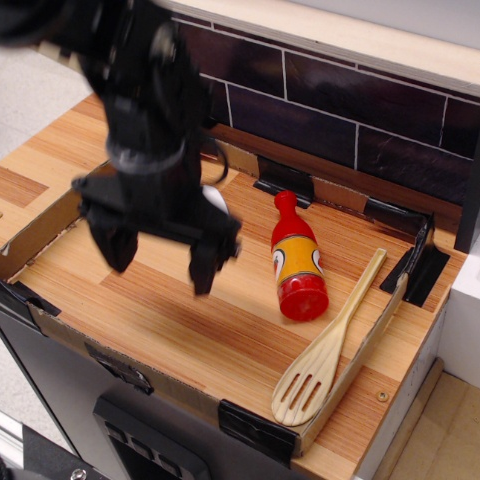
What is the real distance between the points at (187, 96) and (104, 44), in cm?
6.2
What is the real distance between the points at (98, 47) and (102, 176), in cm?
13.9
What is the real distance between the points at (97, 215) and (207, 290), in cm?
8.0
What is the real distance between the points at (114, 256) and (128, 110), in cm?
12.7
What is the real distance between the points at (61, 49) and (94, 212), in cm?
16.0
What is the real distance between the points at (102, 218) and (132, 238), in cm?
4.3
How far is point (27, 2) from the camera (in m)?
0.181
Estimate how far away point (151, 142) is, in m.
0.294
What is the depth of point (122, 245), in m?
0.387
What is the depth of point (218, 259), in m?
0.363
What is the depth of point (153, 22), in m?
0.246
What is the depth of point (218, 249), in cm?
35.7
